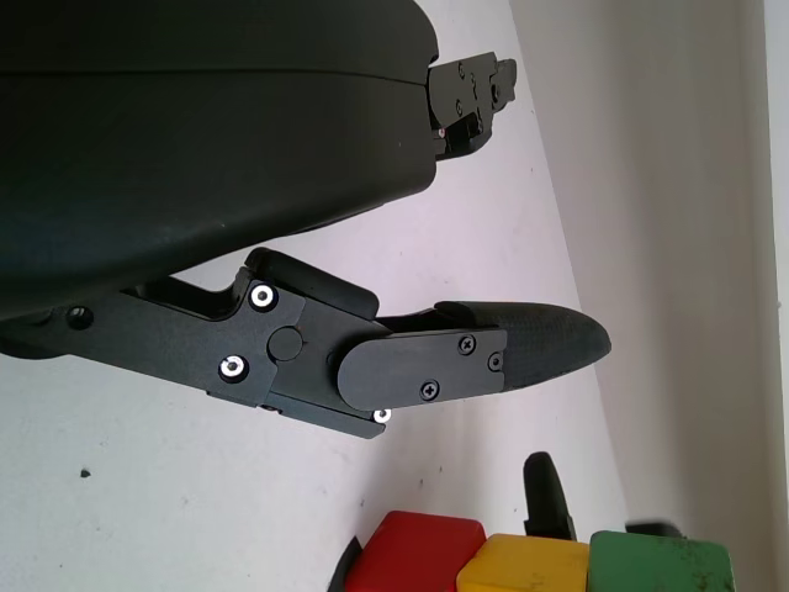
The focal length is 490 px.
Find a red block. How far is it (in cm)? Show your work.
Pixel: (417, 551)
Edges: (363, 551), (476, 551)
Size in the image = 476 - 363 = 113 px
Physical size ≈ 4.8 cm
Distance = focal length × physical size / size in the image = 490 × 4.8 / 113 = 20.8 cm
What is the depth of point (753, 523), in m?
0.58
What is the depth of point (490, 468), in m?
0.32
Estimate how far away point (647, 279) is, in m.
0.50
